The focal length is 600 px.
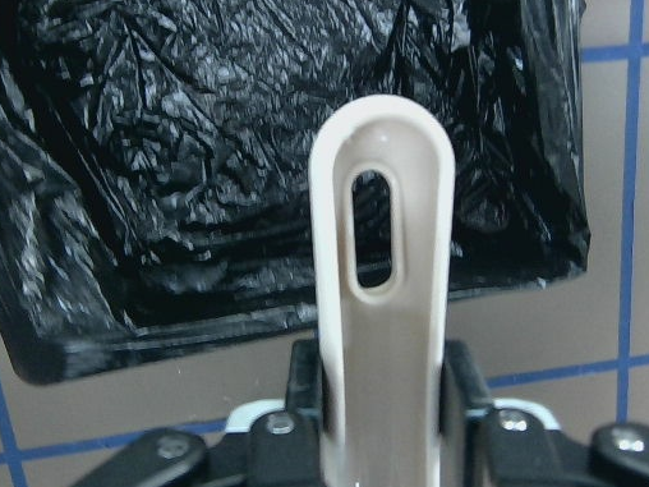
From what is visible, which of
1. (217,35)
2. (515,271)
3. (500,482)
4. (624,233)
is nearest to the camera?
(500,482)

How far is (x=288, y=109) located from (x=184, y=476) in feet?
1.017

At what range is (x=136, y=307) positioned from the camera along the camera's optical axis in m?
0.332

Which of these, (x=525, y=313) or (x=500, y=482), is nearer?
(x=500, y=482)

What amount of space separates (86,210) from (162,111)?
8.6 cm

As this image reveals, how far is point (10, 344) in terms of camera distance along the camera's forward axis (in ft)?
1.043

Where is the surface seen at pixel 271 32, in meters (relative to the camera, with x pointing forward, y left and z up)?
(0.372, 0.033, 0.133)

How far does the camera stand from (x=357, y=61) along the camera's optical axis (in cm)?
38.2

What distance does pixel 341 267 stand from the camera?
0.498 ft

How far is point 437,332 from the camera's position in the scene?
0.148 metres

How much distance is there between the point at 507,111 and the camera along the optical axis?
360 mm

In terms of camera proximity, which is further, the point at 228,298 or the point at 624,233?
the point at 624,233

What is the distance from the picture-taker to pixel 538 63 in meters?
0.305

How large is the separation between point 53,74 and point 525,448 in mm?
352

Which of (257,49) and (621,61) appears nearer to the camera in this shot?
(257,49)

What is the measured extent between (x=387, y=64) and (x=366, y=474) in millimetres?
281

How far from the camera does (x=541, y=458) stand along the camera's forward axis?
9.4 cm

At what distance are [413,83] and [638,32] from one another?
0.546 feet

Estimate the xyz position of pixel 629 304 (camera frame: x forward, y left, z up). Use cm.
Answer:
(46.5, -23.9, -4.8)

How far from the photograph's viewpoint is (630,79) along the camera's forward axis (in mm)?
414

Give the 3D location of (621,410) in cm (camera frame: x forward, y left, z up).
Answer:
(49.2, -24.5, -13.8)

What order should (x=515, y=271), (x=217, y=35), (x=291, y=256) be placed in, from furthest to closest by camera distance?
(x=291, y=256), (x=217, y=35), (x=515, y=271)
